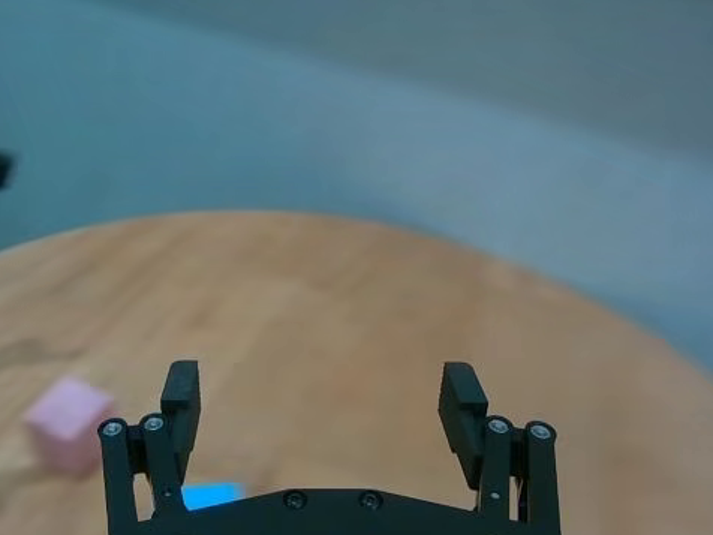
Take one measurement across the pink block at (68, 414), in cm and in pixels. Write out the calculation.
True span ≈ 4.2 cm
Edge pixels: (55, 468), (77, 379)
Apparent span = √((77 - 55)² + (468 - 379)²) = 92 px
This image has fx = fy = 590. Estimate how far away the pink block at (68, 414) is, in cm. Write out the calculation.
Depth = focal length × true span / apparent span = 590 × 4.2 / 92 = 26.9 cm
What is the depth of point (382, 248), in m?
0.476
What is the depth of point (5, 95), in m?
0.884
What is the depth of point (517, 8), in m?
0.392
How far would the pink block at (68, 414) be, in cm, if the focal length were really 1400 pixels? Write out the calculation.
Depth = focal length × true span / apparent span = 1400 × 4.2 / 92 = 63.9 cm
